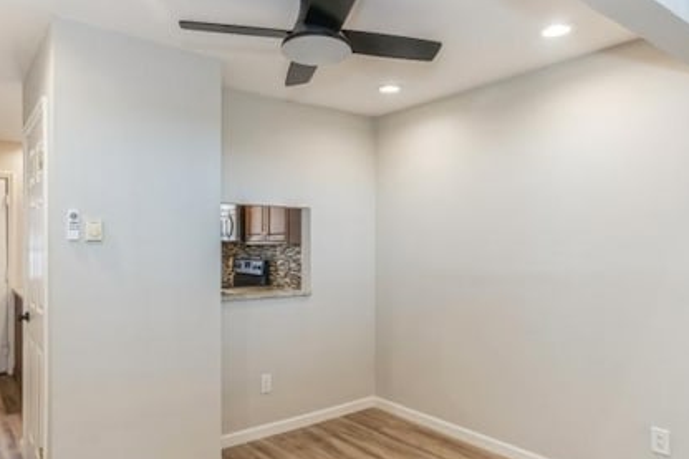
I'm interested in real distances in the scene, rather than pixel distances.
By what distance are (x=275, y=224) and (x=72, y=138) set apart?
2.03 m

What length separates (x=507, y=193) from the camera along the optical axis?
3.38 meters

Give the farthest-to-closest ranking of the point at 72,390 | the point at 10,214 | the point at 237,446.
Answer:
the point at 10,214 > the point at 237,446 > the point at 72,390

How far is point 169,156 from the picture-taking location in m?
2.80

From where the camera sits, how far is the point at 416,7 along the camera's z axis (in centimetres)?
240

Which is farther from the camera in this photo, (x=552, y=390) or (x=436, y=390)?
(x=436, y=390)

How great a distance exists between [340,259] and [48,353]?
2.21 meters

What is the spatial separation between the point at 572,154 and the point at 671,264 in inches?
31.8

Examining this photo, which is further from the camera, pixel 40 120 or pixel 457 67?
pixel 457 67

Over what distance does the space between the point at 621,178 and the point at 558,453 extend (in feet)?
5.27

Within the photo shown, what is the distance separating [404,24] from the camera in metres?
2.57

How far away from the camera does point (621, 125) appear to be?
282 centimetres

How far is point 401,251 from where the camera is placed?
13.4 feet

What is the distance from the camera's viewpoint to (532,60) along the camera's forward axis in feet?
10.1

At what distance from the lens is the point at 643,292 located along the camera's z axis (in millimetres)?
2691

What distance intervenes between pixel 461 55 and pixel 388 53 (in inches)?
31.6

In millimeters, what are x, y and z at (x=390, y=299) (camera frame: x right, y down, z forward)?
(365, 566, 4191)

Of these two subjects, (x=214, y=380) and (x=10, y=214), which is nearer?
(x=214, y=380)

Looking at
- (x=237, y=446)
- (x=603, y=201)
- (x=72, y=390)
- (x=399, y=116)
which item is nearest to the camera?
(x=72, y=390)

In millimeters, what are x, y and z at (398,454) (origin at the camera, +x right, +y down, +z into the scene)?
(351, 1473, 3327)

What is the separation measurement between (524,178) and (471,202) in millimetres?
422

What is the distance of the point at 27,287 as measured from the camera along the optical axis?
3.11m

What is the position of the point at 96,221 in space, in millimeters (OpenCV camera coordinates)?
(-1198, -35, 2540)
